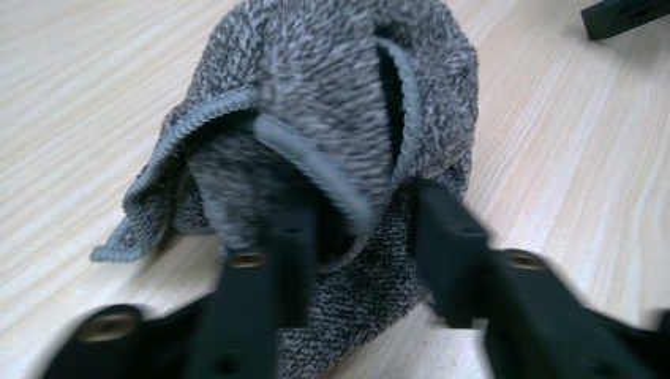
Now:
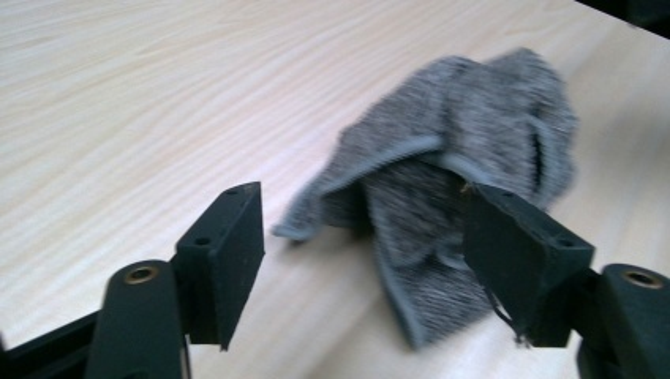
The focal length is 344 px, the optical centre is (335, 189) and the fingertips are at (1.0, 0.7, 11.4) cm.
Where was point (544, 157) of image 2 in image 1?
[405, 99]
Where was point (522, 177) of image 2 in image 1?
[374, 136]
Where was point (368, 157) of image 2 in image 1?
[165, 136]
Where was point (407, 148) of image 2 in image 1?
[201, 113]
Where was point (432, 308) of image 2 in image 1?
[298, 333]
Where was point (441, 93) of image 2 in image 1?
[256, 27]
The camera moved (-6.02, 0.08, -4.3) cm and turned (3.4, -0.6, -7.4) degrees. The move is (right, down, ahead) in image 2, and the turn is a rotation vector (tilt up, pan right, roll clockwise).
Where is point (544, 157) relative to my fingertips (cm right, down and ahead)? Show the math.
Match in image 1: (405, 99)
Lens distortion: small
Without the rotation = (405, 99) rotated by (-3.4, 0.6, 7.4) degrees = (417, 130)
Parallax in x = 417 - 544 = -127 px
Pixels from centre = 417 - 335 = 82 px
Depth = (focal length · move right - pixels from centre · move ahead) / parallax = (344 · (-6.02) - 82 · (-4.3)) / (-127) = (-2070.88 - (-352.6)) / (-127) = -1718.28 / (-127) = 13.5 cm
Right of the camera = (x - centre x) · depth / focal length = (544 - 335) · 13.5 / 344 = 8.2 cm
Down from the camera = (y - centre y) · depth / focal length = (157 - 189) · 13.5 / 344 = -1.3 cm
Offset = (right, down, depth) - fingertips = (8.2, -1.3, 13.5) - (1.0, 0.7, 11.4) = (7.2, -2.0, 2.1) cm
Between the fingers? no
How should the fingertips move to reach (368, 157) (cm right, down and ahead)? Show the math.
Match in image 1: (165, 136)
Lens distortion: small
Without the rotation = (165, 136) rotated by (-3.4, 0.6, 7.4) degrees = (178, 136)
Parallax in x = 178 - 368 = -190 px
Pixels from centre = 178 - 335 = -157 px
Depth = (focal length · move right - pixels from centre · move ahead) / parallax = (344 · (-6.02) - (-157) · (-4.3)) / (-190) = (-2070.88 - 675.1) / (-190) = -2745.98 / (-190) = 14.5 cm
Right of the camera = (x - centre x) · depth / focal length = (368 - 335) · 14.5 / 344 = 1.4 cm
Down from the camera = (y - centre y) · depth / focal length = (157 - 189) · 14.5 / 344 = -1.3 cm
Offset = (right, down, depth) - fingertips = (1.4, -1.3, 14.5) - (1.0, 0.7, 11.4) = (0.4, -2.0, 3.1) cm
Between the fingers? no
